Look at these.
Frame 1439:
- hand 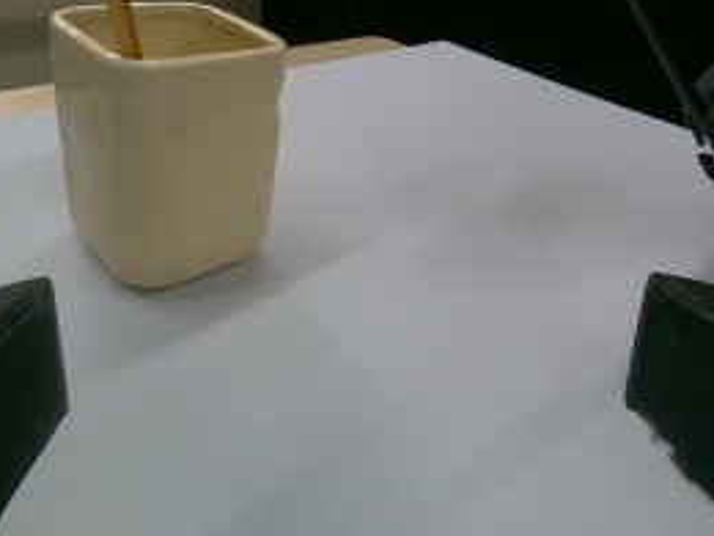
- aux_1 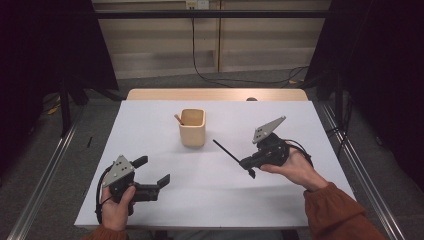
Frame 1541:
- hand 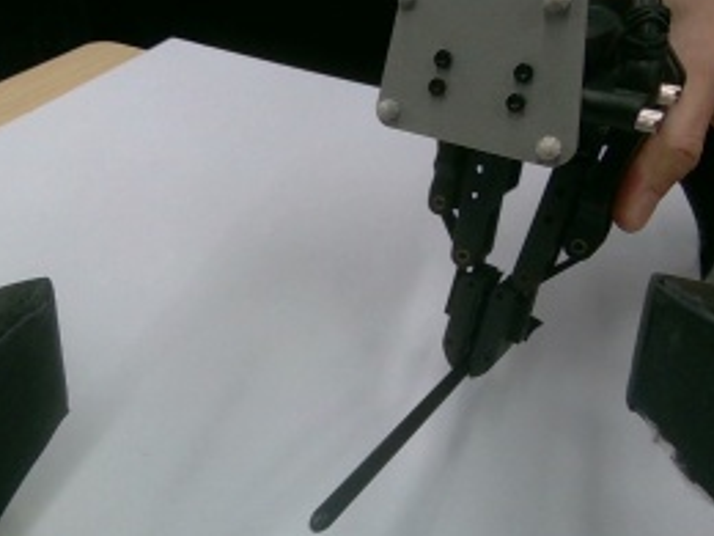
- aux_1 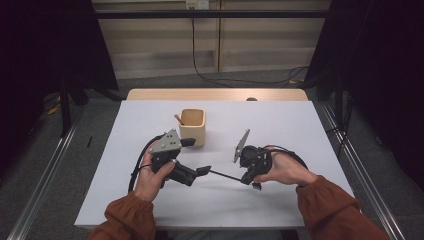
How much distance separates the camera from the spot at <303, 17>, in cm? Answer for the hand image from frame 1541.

108.2 cm.

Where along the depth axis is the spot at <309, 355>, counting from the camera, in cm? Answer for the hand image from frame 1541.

Approximately 29.7 cm.

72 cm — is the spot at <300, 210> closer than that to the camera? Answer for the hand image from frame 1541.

Yes.

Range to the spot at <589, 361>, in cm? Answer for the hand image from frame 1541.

Close to 32.1 cm.

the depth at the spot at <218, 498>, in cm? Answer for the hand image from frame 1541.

The camera is 23.3 cm from the spot at <218, 498>.

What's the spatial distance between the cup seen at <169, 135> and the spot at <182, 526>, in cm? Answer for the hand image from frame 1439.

About 13.9 cm apart.

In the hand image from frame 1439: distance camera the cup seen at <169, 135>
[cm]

Close to 22.2 cm.

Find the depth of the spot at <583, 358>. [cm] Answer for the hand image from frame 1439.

Depth: 29.1 cm.

